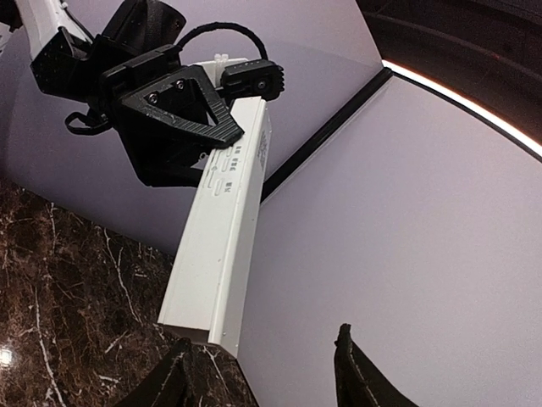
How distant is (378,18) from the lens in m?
2.49

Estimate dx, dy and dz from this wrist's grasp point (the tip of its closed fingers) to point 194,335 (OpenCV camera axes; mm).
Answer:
(-25, -5, 1)

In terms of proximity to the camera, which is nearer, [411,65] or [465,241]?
[465,241]

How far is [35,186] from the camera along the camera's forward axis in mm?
575

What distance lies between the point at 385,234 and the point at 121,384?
65.8cm

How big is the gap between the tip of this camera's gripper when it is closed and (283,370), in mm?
677

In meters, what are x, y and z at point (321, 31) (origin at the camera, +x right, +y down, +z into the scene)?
(0.158, -0.466, 0.681)

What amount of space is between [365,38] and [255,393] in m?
1.06

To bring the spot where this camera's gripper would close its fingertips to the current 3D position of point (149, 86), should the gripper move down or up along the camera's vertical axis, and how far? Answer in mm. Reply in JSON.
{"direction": "up", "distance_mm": 127}

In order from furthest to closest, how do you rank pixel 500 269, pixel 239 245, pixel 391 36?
pixel 391 36 → pixel 500 269 → pixel 239 245

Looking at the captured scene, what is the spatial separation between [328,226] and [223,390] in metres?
0.50

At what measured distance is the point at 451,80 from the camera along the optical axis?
2.02 meters

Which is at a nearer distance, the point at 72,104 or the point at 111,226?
the point at 72,104

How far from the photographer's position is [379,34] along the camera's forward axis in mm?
2551

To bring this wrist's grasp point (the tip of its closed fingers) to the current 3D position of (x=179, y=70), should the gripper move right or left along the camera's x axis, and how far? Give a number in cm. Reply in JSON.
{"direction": "left", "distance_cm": 5.7}

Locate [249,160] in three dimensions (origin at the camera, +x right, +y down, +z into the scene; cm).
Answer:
(-0.7, -2.1, 14.2)

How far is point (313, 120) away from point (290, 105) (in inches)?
4.53

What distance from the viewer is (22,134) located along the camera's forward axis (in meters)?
0.49

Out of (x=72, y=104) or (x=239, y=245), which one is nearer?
(x=239, y=245)

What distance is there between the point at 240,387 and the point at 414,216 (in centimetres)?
60.6

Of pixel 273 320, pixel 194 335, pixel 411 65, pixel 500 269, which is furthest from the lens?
pixel 411 65

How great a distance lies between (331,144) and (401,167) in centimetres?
24.8

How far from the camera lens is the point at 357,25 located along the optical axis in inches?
27.71

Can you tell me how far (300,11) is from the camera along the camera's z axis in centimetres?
61.9

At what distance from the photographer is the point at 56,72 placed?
0.22 meters

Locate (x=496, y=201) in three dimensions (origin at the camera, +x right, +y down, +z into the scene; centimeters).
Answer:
(54.6, -0.7, 52.7)

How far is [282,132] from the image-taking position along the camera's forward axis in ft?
2.81
